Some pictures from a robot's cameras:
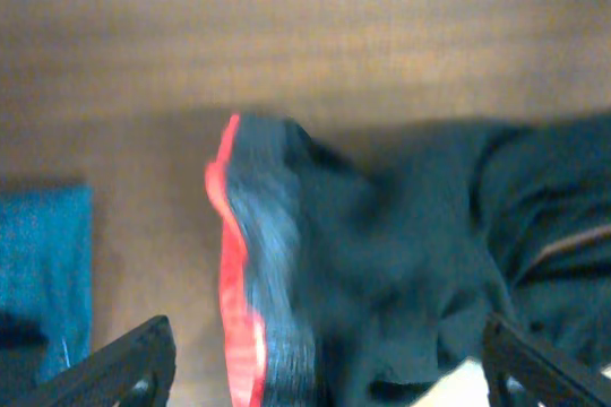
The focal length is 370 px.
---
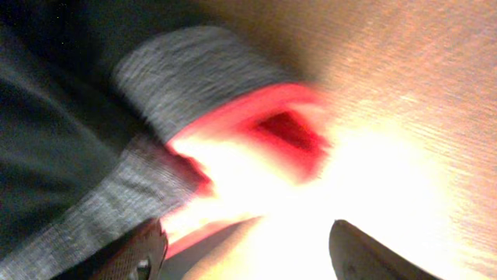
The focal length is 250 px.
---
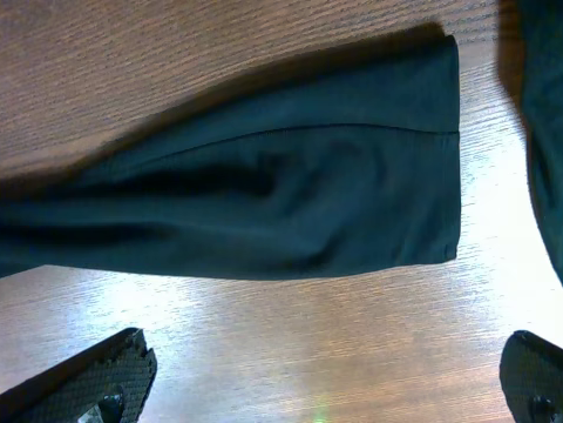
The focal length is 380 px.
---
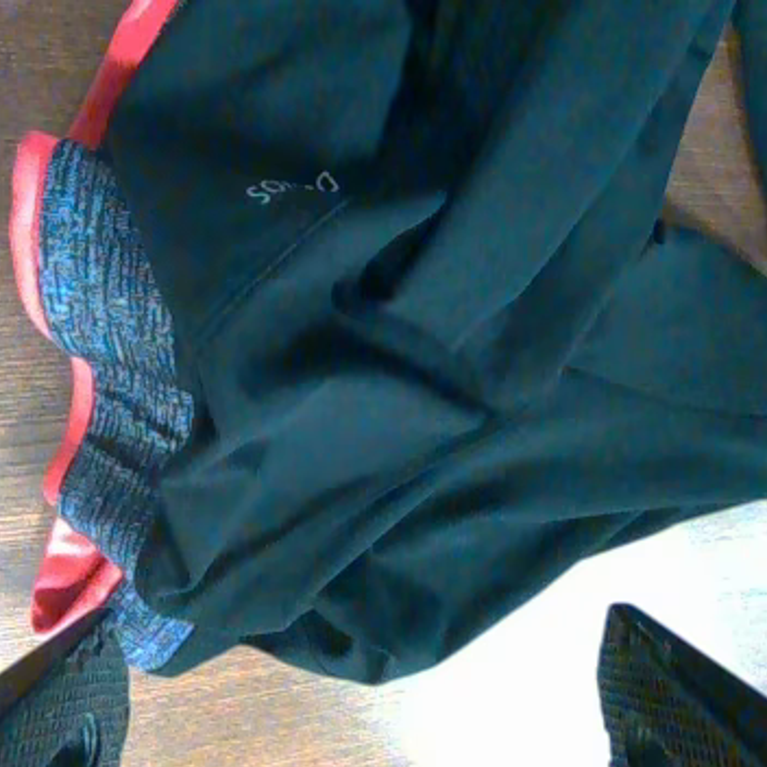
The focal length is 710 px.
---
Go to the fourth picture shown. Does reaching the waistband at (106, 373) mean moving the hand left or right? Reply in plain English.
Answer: With the gripper as reference, the waistband at (106, 373) sits to the left.
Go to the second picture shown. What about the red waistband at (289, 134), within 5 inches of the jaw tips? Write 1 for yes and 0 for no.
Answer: 1
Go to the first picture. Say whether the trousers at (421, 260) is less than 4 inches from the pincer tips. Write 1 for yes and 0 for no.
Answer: 0
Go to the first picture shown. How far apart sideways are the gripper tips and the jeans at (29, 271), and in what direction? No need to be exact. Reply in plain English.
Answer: Measured left/right from the fingertips, the jeans at (29, 271) sit 9 inches left.
